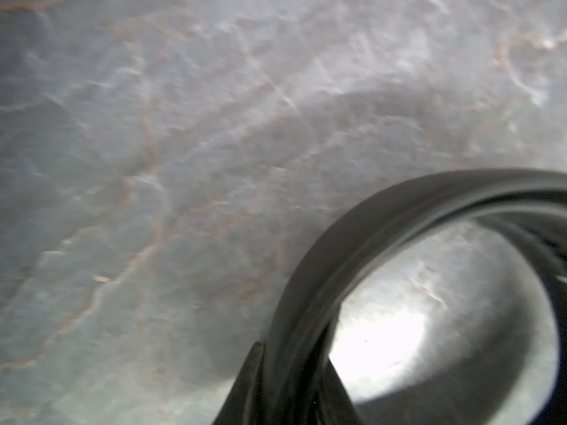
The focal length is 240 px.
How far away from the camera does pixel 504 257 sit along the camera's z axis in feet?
0.328

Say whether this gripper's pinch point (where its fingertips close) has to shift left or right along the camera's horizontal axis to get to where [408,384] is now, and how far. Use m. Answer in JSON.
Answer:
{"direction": "right", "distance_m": 0.053}

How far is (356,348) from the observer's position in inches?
3.92

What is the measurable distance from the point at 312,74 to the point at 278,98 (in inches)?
0.59

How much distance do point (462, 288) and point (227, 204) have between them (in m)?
0.103

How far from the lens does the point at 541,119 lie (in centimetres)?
9.6

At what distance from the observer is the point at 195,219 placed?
0.299ft

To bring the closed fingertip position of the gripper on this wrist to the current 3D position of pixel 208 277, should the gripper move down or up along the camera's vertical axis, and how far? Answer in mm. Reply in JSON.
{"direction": "up", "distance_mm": 28}

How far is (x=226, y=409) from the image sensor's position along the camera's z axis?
6.1cm

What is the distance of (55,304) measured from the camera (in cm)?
9.1

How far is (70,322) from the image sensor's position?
0.092 m

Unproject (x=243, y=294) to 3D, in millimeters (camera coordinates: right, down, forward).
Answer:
(-16, 31, 95)

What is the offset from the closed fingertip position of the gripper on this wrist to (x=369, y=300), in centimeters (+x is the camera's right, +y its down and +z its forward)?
(3.5, -1.7, 0.3)

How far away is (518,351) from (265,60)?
157 mm

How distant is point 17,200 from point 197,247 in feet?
0.214

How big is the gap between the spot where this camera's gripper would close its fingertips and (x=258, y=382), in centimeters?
2.2

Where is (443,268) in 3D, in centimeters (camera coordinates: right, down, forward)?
(6.7, 2.2, 9.9)

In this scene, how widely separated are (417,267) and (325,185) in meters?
0.050

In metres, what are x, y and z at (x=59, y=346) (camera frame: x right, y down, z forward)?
(-0.087, 0.049, 0.092)

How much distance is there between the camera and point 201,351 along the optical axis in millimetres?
96

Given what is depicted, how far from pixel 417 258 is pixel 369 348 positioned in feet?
0.135

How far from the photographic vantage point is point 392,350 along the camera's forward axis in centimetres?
10.0
